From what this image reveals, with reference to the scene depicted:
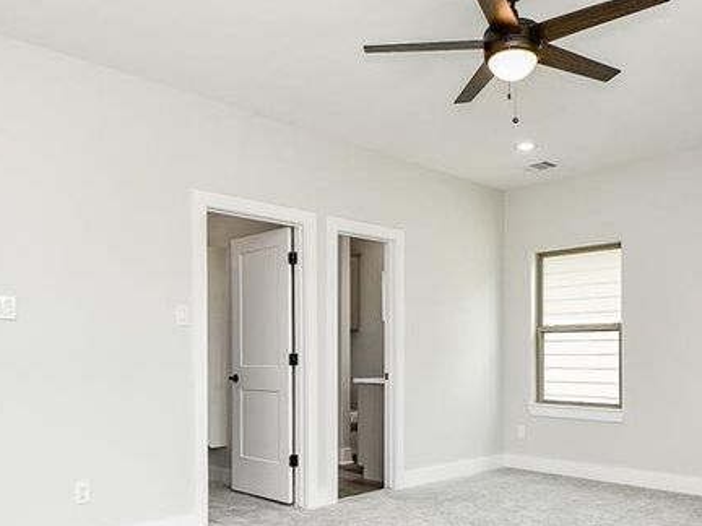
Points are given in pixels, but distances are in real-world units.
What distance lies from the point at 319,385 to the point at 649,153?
3281 millimetres

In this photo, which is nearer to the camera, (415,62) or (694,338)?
(415,62)

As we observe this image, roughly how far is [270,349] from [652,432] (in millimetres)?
3223

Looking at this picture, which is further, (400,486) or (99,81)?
(400,486)

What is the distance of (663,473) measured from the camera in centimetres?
520

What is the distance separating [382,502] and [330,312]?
4.86 feet

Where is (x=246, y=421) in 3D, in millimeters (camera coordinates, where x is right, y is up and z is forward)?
(-829, -1280, 5269)

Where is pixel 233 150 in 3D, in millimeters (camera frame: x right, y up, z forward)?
(-761, 716, 4553)

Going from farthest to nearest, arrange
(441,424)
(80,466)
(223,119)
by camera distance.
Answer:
1. (441,424)
2. (223,119)
3. (80,466)

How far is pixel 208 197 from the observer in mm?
4367

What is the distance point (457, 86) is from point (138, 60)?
5.99ft

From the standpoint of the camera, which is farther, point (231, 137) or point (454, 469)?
point (454, 469)

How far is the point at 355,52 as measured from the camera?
375cm

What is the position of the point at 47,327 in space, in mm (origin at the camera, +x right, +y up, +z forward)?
(-1601, -358, 3619)

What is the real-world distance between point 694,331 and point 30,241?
4764 millimetres

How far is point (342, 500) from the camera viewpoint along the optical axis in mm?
4933

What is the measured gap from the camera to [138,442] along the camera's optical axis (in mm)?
3864

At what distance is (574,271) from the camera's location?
6.19 metres

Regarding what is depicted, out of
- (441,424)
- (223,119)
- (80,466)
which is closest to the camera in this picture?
(80,466)

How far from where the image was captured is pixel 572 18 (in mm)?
2707

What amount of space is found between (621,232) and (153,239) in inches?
154

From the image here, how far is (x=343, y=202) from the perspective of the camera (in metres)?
5.21

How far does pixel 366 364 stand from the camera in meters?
7.11
